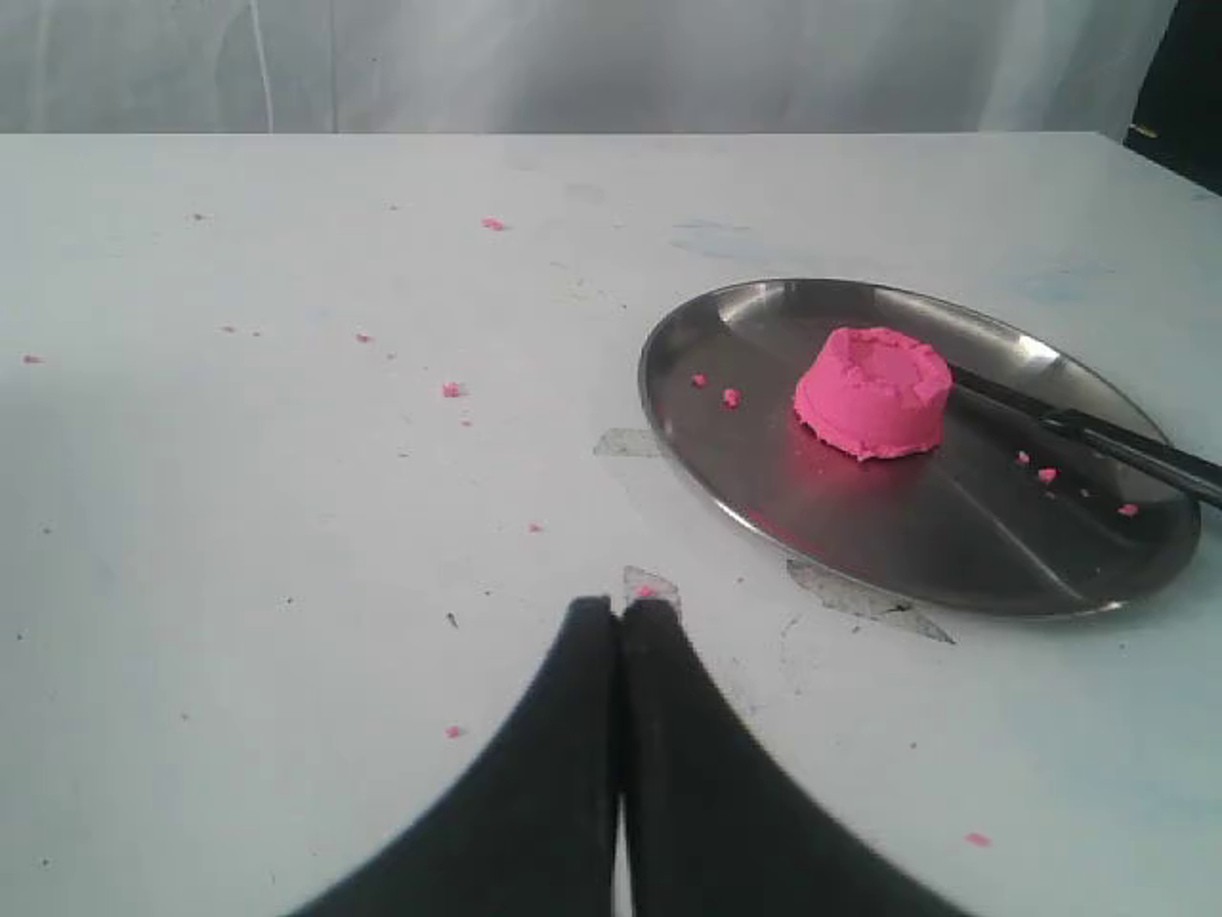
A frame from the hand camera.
> What is the distance between the plate located at (898, 545) and the dough located at (873, 392), measured point to point?
6.9 cm
> is the dough over 5 cm wide
yep
> I'd like the distance from the camera to the knife.
43.5 cm
> At what distance from the camera does the dough appear?
42.0 cm
